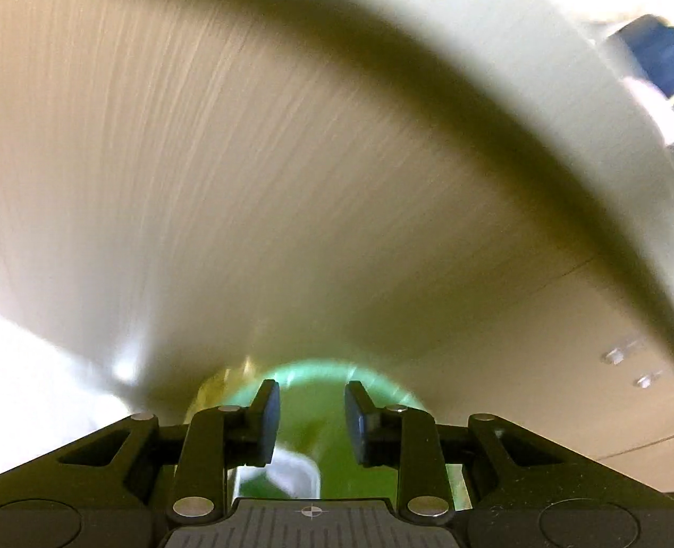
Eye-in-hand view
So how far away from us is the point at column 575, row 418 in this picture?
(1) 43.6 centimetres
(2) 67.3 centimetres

(1) 43.6 centimetres

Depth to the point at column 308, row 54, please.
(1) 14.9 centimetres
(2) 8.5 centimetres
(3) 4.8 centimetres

(1) 14.9 centimetres

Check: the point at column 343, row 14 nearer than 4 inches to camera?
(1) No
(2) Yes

(1) No

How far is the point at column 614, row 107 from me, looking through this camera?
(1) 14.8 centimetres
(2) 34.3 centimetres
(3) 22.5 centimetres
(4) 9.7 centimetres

(1) 14.8 centimetres

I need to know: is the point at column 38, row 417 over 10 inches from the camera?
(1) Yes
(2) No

(1) Yes

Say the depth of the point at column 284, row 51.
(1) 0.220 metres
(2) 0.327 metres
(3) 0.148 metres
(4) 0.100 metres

(3) 0.148 metres

